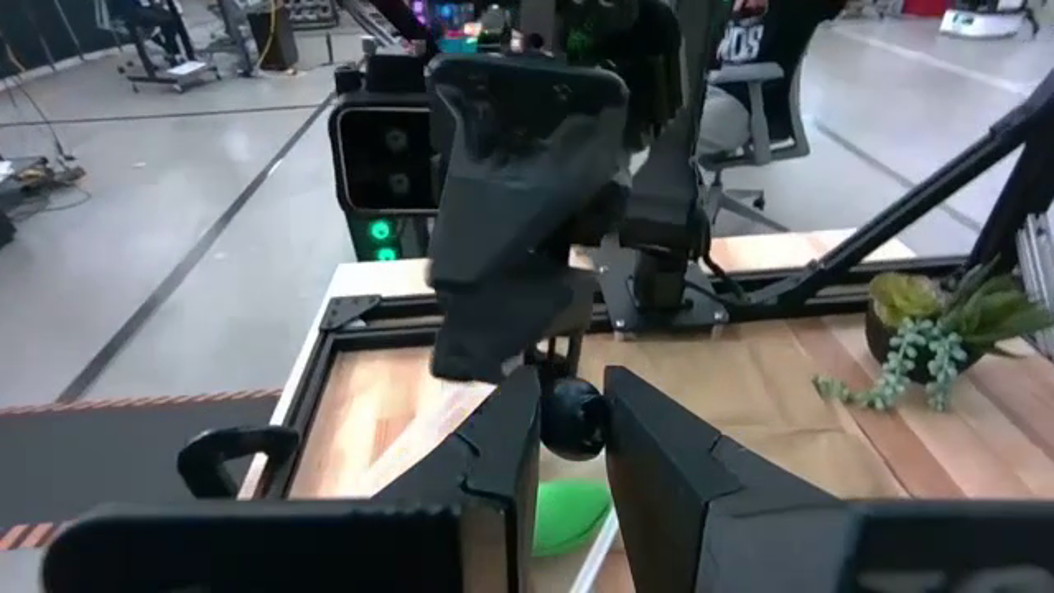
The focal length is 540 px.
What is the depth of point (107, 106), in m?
4.555
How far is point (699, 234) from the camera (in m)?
0.535
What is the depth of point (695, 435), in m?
0.074
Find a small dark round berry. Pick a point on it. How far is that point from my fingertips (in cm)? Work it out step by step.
Where the fingertips would meet: pixel (579, 394), depth ≈ 11.0 cm
Small dark round berry: pixel (572, 422), depth ≈ 10.0 cm
Ahead = object depth − fingertip depth = 10.0 − 11.0 = -1.0 cm
Right of the fingertips ≈ -0.2 cm
Down from the fingertips ≈ 0.4 cm
Straight-line distance = √(ahead² + right² + down²) = √((-1.0)² + (-0.2)² + 0.4²) = 1.1 cm
